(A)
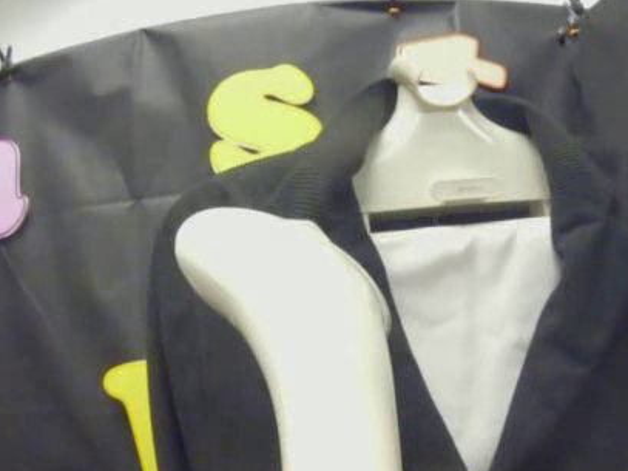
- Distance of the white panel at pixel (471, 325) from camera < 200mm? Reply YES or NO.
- NO
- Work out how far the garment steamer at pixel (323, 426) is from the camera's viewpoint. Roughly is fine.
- 110mm
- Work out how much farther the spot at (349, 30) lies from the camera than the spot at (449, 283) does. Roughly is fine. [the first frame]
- 548mm
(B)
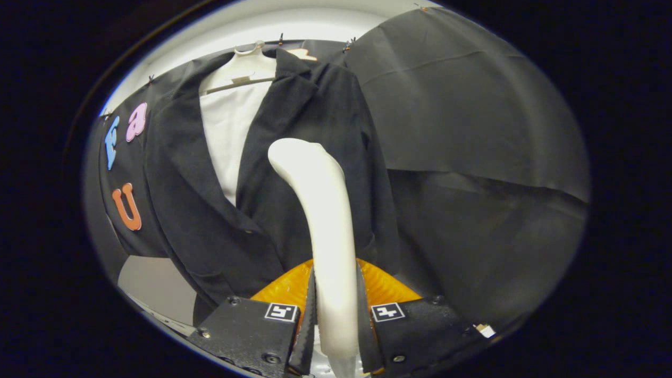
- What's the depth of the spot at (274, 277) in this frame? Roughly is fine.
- 215mm
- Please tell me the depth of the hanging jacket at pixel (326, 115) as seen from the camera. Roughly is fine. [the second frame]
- 222mm
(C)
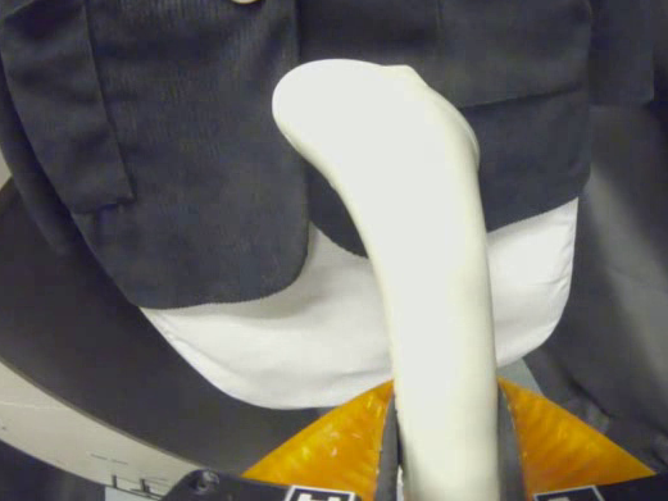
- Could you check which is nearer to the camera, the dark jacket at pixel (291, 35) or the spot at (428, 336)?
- the spot at (428, 336)
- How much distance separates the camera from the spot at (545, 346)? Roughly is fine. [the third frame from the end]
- 257mm
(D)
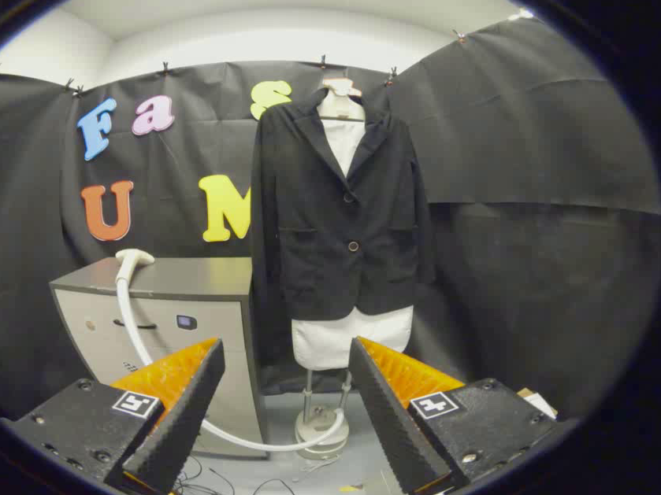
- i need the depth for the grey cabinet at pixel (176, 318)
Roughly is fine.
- 419mm
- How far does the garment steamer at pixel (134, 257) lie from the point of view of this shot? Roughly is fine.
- 507mm
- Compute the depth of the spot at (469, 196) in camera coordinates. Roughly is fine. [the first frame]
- 318mm
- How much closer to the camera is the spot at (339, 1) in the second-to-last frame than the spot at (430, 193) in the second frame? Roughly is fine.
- 283mm
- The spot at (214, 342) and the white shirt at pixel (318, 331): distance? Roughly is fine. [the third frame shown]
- 80mm
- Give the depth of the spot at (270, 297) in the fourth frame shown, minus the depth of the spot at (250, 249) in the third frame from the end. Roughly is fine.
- 397mm
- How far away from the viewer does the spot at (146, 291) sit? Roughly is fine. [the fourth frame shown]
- 398mm
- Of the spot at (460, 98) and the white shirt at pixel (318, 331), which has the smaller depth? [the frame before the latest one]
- the spot at (460, 98)
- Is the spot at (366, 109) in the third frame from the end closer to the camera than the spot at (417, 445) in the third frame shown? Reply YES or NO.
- NO
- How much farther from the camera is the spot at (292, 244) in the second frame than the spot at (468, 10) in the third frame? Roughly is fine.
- 61mm
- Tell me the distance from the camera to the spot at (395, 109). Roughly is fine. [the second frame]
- 462mm
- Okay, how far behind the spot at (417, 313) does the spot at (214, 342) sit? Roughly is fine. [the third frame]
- 171mm
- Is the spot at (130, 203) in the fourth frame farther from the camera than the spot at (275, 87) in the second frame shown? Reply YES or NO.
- YES
